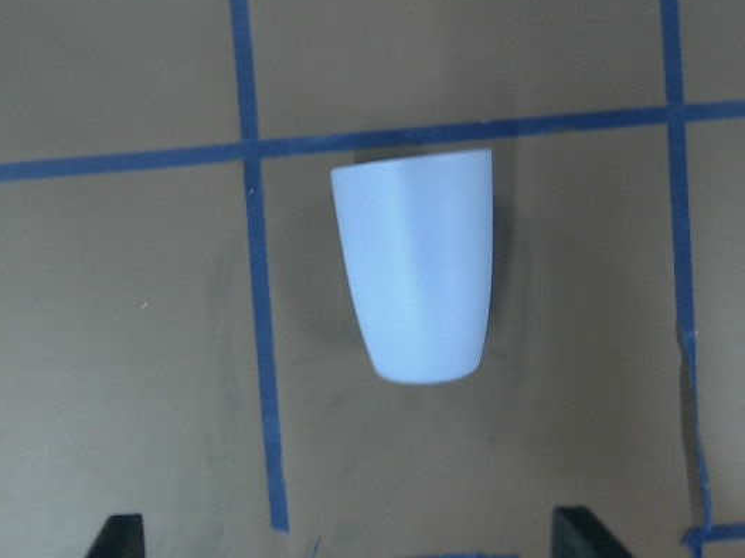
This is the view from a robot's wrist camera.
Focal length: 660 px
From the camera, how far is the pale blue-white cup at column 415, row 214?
29.7 cm
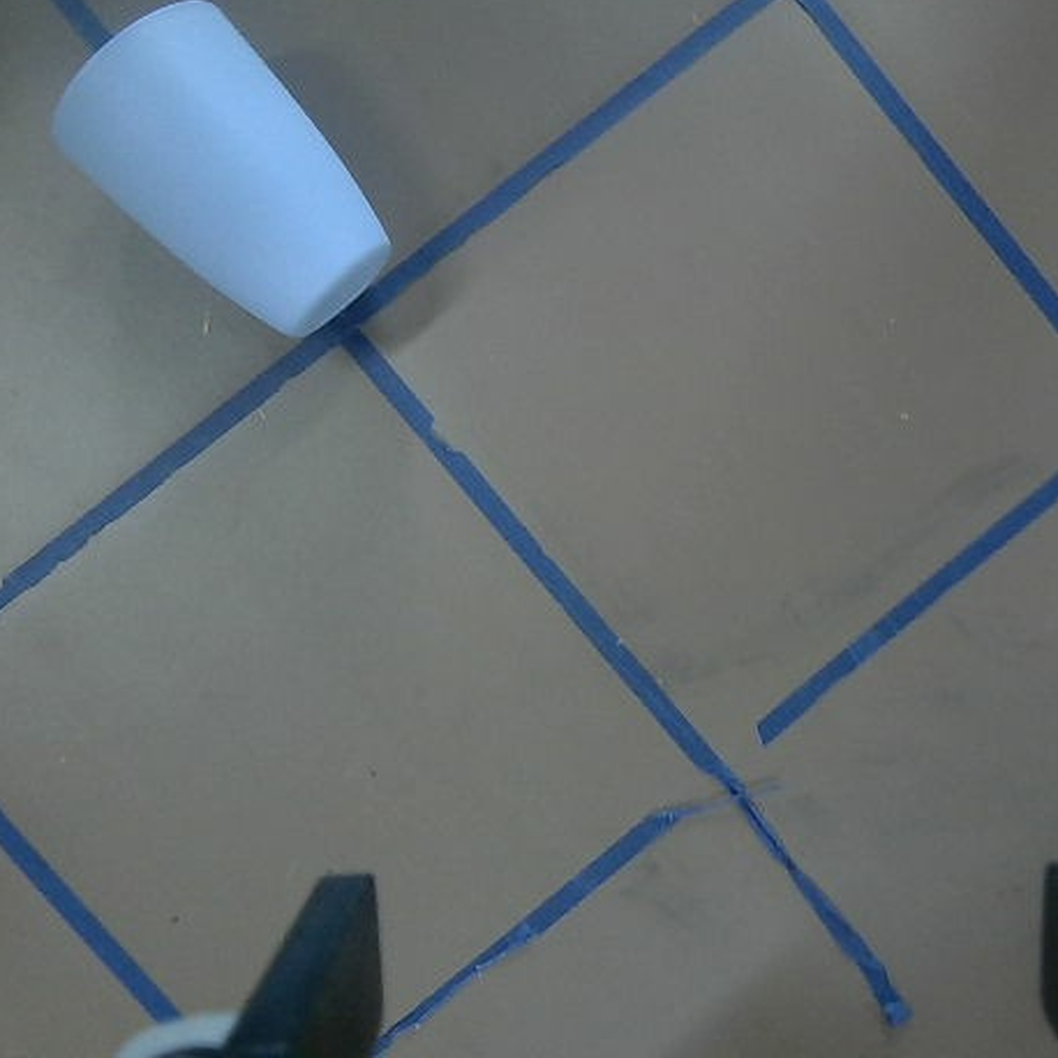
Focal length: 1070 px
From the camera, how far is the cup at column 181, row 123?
37.0 cm
